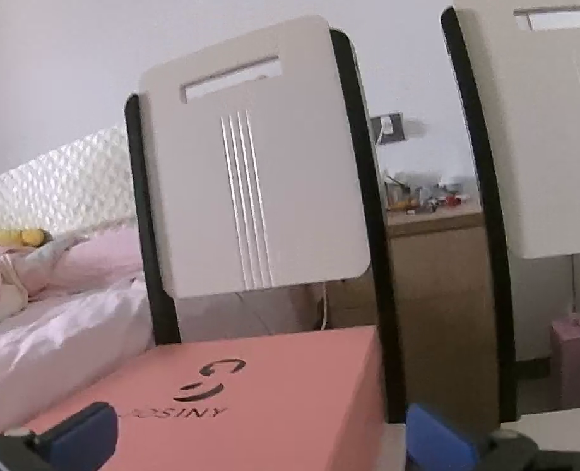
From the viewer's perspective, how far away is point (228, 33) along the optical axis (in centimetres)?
148.8

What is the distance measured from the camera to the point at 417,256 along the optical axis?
3.220 feet

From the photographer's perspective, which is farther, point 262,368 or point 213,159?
point 213,159

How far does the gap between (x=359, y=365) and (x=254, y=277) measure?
0.22 metres

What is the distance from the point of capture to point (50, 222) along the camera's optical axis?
5.442 feet

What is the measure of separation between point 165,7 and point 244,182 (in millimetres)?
1285

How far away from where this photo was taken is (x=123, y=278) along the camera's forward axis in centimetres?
111.1

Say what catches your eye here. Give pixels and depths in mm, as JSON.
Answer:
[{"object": "wooden cabinet", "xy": [432, 267], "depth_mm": 976}]

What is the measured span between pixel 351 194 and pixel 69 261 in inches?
37.01

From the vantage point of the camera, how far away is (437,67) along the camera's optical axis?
51.78 inches

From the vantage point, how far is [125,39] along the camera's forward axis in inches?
63.31

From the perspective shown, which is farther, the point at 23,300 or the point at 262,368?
the point at 23,300

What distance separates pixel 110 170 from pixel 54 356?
1.17 m

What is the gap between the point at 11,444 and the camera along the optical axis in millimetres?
75

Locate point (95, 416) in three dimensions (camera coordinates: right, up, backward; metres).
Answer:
(-0.050, -0.046, -0.108)

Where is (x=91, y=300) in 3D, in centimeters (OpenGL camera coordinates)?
(-33.6, -10.5, -74.4)

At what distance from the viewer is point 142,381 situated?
18.39 inches

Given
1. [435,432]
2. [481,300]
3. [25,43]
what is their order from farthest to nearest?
1. [25,43]
2. [481,300]
3. [435,432]
